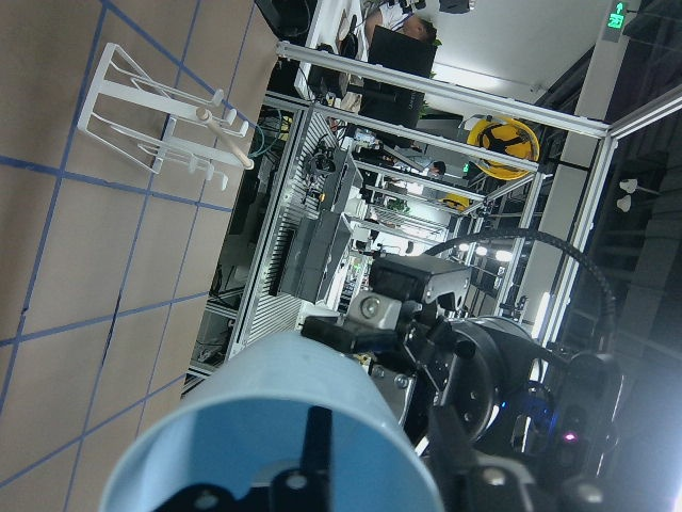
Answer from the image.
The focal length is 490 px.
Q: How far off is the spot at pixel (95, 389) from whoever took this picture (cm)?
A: 93.9 centimeters
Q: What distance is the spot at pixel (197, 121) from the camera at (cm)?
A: 67.5 centimeters
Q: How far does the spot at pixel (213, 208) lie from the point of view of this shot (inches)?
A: 49.2 inches
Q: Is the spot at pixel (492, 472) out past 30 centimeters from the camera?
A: no
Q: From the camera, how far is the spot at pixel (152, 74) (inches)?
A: 32.3 inches
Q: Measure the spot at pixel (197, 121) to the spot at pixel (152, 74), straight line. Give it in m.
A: 0.222 meters
